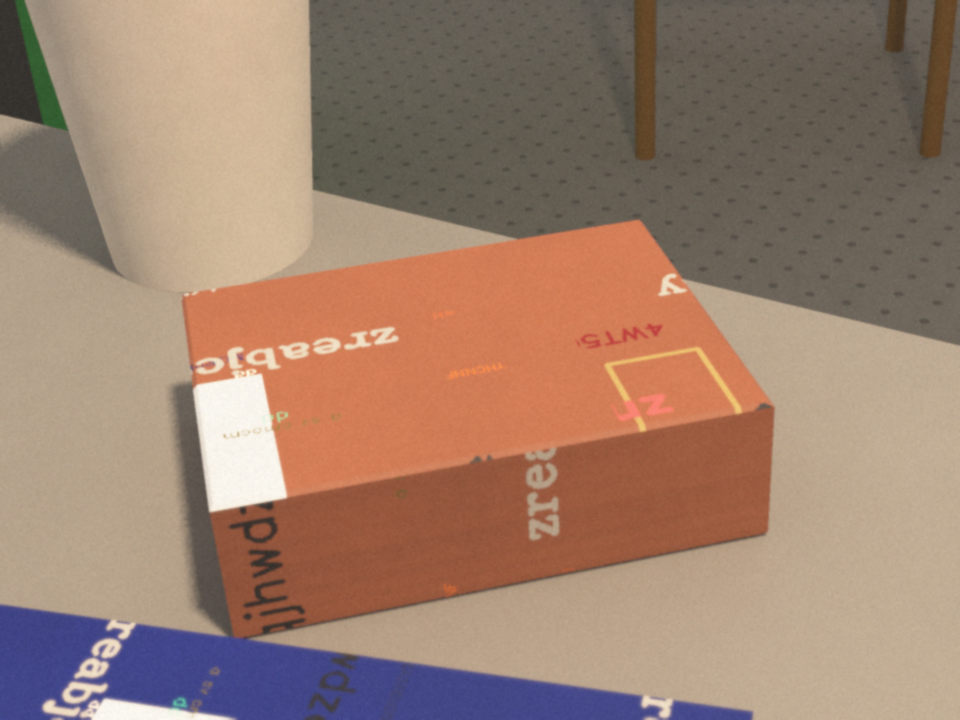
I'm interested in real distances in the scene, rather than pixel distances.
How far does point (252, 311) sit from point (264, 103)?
6.6cm

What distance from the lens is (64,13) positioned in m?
0.316

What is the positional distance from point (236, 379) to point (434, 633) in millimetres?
57

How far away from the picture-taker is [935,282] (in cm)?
175.7

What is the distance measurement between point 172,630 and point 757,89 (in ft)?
7.038

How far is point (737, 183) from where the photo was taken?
200.2 centimetres

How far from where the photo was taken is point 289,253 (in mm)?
361

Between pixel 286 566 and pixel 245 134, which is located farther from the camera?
pixel 245 134

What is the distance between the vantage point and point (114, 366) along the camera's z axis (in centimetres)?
32.9

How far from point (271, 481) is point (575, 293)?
0.246ft

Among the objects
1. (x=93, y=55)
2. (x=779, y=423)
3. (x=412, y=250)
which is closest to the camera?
(x=779, y=423)

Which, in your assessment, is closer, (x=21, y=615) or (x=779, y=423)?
(x=21, y=615)

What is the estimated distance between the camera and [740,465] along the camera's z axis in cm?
25.8

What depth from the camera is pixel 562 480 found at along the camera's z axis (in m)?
0.251

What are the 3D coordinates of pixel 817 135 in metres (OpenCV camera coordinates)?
(0.468, -0.311, 2.113)

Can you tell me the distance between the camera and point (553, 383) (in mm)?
262

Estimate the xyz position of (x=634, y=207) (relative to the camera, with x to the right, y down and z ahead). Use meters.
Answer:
(0.199, -0.196, 1.961)

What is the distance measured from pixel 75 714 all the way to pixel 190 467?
10.1 centimetres

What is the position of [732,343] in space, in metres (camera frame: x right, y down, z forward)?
(0.053, -0.003, 0.322)

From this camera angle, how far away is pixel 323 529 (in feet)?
0.804

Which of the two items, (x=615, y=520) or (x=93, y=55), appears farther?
(x=93, y=55)

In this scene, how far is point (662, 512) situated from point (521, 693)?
0.070 metres

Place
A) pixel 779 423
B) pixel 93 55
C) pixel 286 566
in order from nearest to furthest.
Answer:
1. pixel 286 566
2. pixel 779 423
3. pixel 93 55
